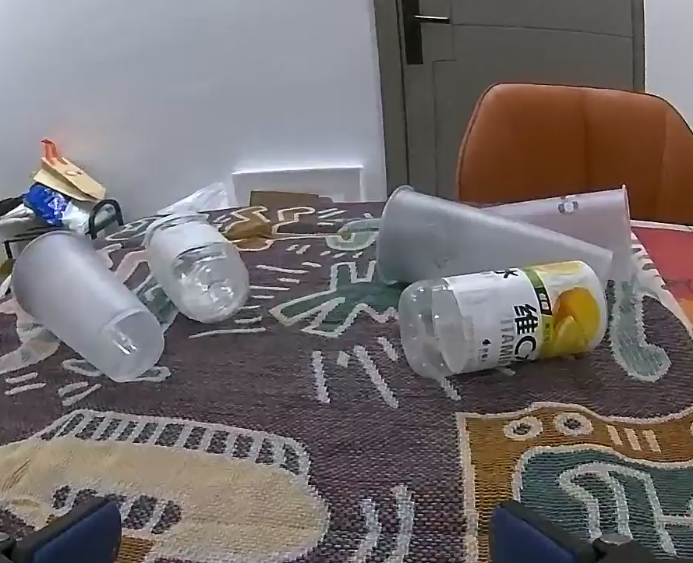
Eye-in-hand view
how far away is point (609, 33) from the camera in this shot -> 1.631 metres
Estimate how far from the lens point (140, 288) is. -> 0.521 metres
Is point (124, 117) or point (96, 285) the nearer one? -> Point (96, 285)
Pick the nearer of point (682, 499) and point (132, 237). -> Point (682, 499)
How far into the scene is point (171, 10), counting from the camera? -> 1.787 metres
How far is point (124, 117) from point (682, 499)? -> 2.093 metres
